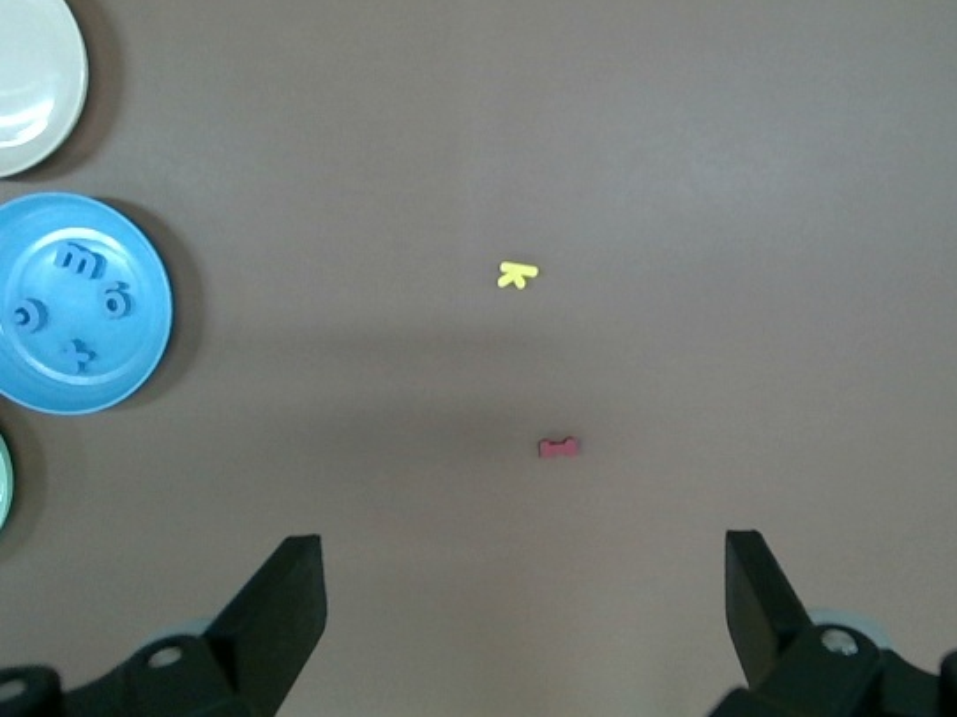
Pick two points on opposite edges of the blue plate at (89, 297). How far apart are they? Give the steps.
Physical span ≈ 19.1 cm
Opposite edges: (86, 198), (86, 412)
Span in pixels = 412 - 198 = 214 px
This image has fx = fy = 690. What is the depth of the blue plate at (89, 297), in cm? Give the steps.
Distance from the camera = focal length × physical span / span in pixels = 690 × 19.1 / 214 = 61.6 cm
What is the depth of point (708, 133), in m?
0.59
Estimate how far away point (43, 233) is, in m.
0.61
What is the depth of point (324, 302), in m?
0.62
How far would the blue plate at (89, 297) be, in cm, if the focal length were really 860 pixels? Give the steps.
Distance from the camera = focal length × physical span / span in pixels = 860 × 19.1 / 214 = 76.8 cm
